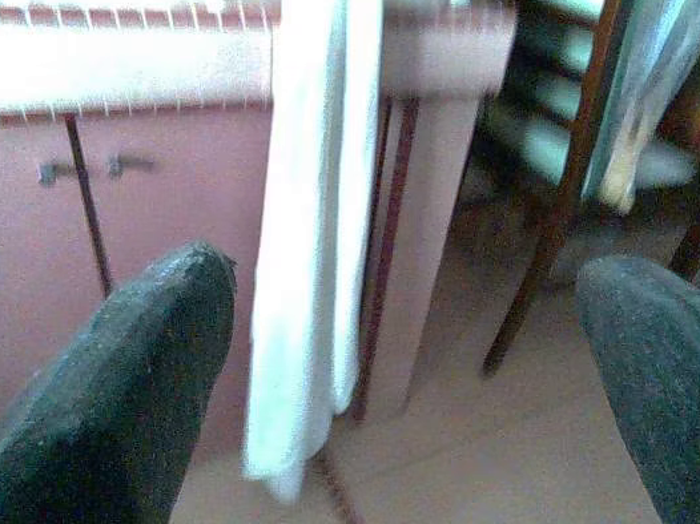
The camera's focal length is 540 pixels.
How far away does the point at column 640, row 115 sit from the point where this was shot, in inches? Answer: 32.4 in
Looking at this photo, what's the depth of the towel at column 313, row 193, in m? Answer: 0.532 m
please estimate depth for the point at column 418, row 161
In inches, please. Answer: 26.3 in
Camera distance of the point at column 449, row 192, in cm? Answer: 72.6 cm
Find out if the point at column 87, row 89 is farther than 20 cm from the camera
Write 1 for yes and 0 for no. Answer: 1
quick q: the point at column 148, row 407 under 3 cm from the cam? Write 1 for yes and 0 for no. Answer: 0
